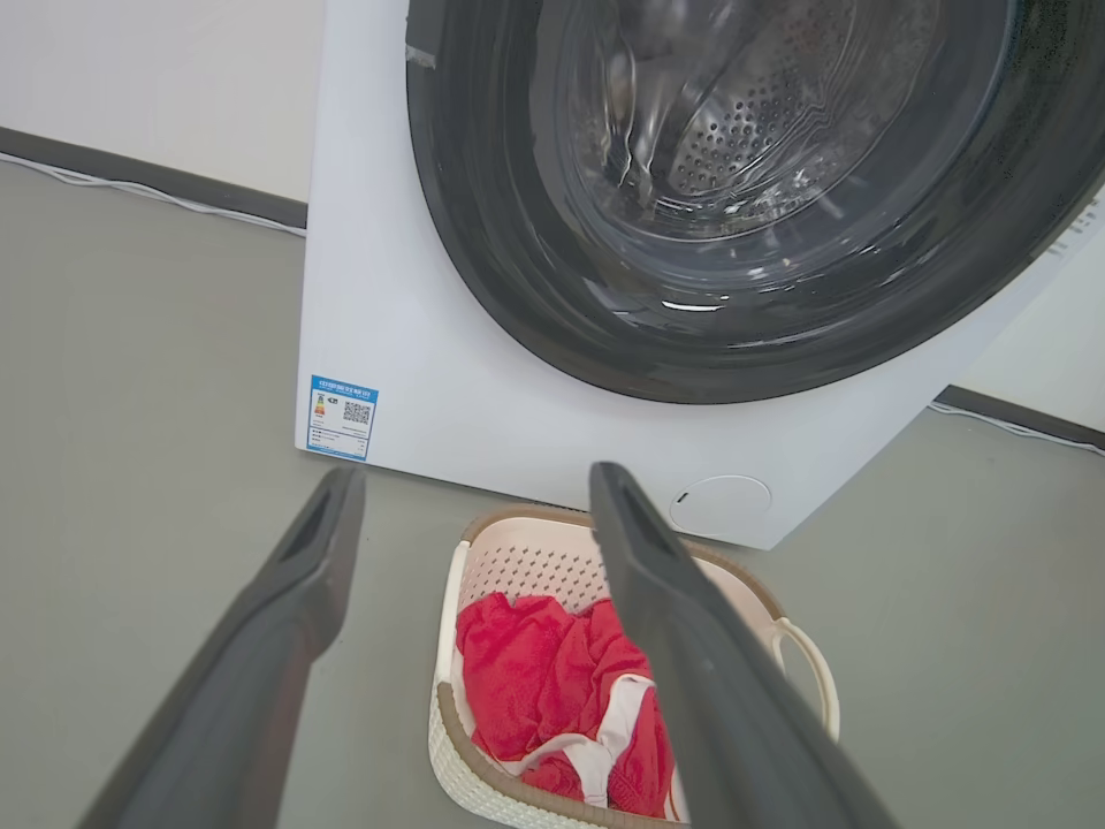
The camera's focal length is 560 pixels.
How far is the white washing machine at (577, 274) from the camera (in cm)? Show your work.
True size ≈ 67.0 cm
Endpoints: (306, 274), (1052, 274)
Apparent size = 1052 − 306 = 746 px
Distance = focal length × true size ÷ apparent size = 560 × 67.0 ÷ 746 = 50.3 cm
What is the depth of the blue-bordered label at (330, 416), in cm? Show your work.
True size ≈ 7.7 cm
Endpoints: (307, 412), (371, 425)
Apparent size = √((371 − 307)² + (425 − 412)²) = 65 px
Distance = focal length × true size ÷ apparent size = 560 × 7.7 ÷ 65 = 66.3 cm
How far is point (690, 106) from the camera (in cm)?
44.6
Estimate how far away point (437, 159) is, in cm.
42.6
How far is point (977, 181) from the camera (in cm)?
42.4
